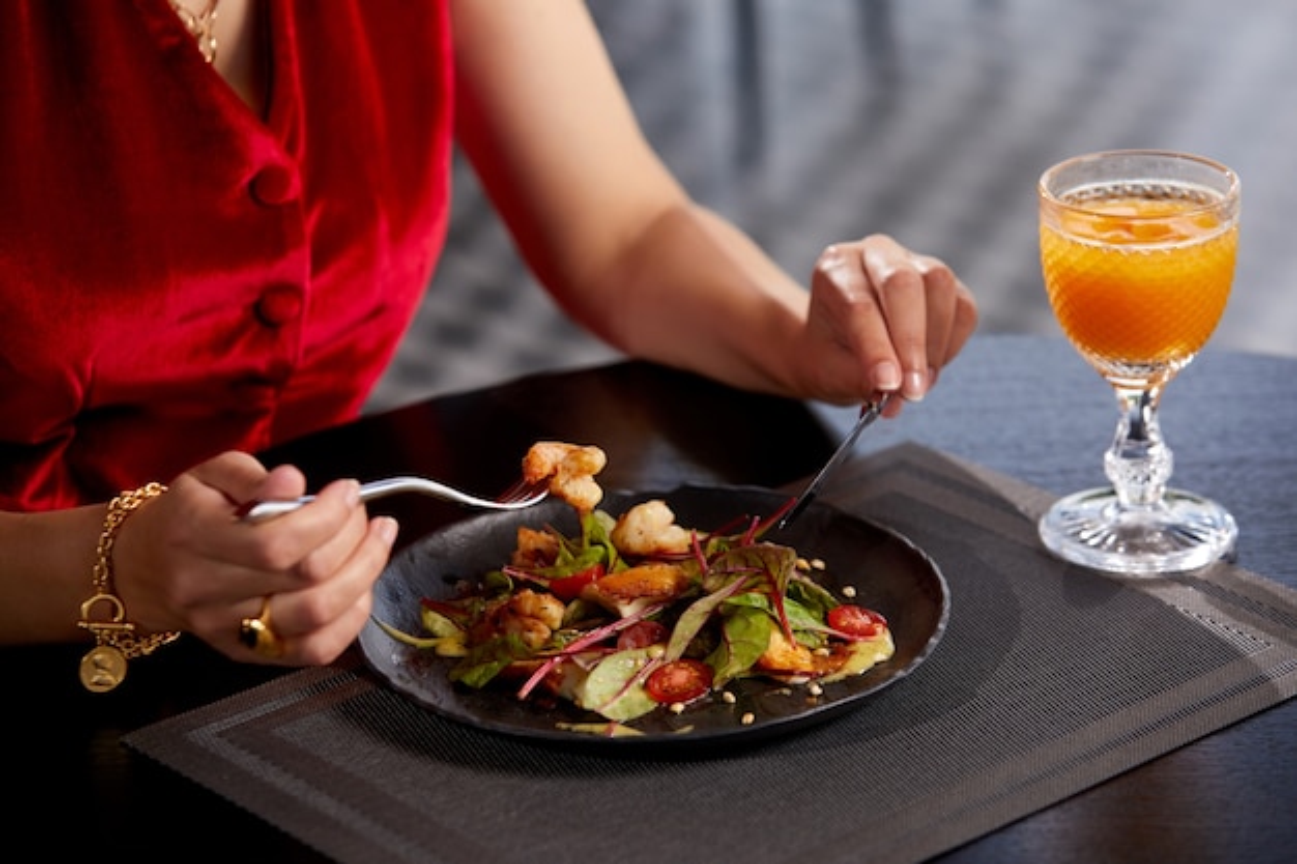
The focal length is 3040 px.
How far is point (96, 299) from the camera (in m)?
1.498
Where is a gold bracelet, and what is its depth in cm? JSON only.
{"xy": [117, 624], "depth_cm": 130.2}
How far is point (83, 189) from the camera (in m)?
1.503
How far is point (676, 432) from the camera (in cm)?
155.0
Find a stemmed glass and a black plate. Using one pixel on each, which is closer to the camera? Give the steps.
Stemmed glass: pixel (1138, 338), depth ≈ 139.9 cm
Black plate: pixel (709, 720), depth ≈ 123.3 cm
Comparison: 123.3 < 139.9
Closer to the camera: black plate
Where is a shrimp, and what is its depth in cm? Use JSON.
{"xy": [566, 471], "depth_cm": 136.2}
